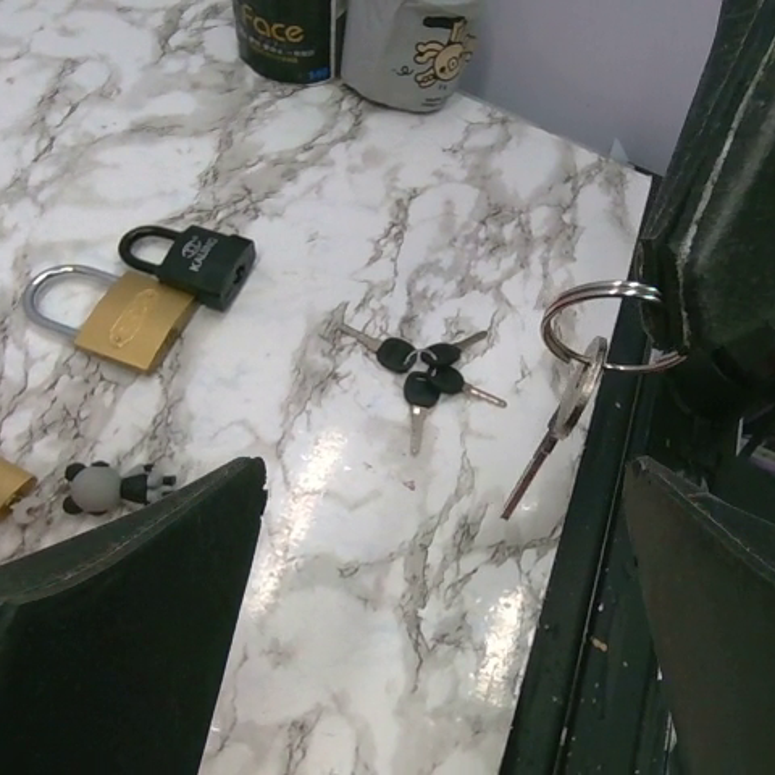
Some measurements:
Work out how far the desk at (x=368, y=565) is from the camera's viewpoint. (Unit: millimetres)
392mm.
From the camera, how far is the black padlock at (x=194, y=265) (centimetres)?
43.8cm.
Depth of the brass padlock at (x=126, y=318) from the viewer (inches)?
16.3in.
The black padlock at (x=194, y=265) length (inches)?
3.4in.
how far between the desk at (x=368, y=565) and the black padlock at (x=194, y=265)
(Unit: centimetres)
23.9cm.
